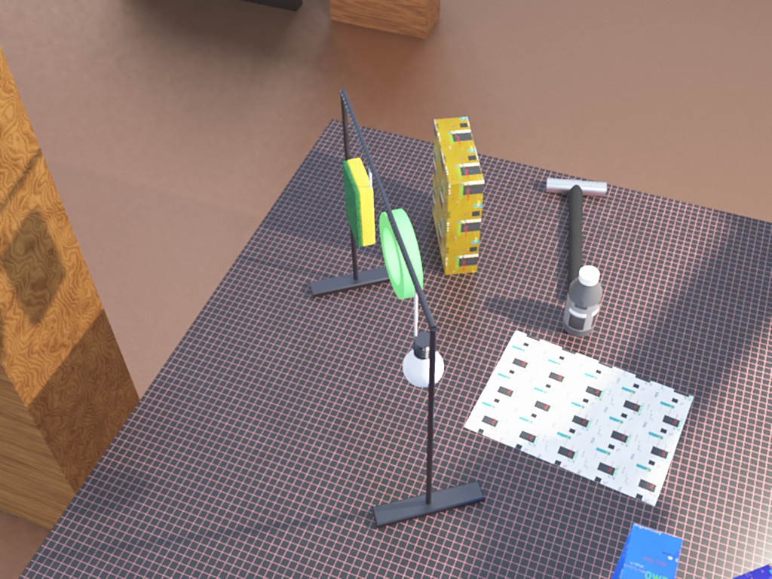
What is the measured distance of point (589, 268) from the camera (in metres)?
1.43

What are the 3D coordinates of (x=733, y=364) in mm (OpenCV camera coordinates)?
(557, 120, 1463)

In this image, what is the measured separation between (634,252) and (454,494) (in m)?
0.59

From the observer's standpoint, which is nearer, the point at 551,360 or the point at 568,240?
the point at 551,360

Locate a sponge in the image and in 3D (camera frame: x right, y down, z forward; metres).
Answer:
[359,202], at (-0.036, -0.118, 1.234)

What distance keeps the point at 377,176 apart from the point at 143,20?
8.729ft

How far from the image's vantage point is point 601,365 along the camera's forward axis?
1.47 m

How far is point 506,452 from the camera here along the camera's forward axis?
1365 millimetres

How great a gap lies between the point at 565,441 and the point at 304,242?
1.960ft

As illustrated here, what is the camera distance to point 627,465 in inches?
52.99

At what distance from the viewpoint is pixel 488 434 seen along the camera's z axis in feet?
4.55

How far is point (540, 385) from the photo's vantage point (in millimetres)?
1443

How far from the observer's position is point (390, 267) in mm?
1209

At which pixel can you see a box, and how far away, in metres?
[457,194], 1.460 metres

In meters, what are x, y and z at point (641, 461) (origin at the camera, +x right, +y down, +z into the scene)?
(0.379, 0.254, 1.350)

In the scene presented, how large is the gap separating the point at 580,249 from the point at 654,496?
0.47 meters

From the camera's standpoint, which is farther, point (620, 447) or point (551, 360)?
point (551, 360)

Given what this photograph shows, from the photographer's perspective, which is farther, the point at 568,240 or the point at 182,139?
the point at 182,139

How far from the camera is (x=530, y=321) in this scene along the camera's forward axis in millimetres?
1530
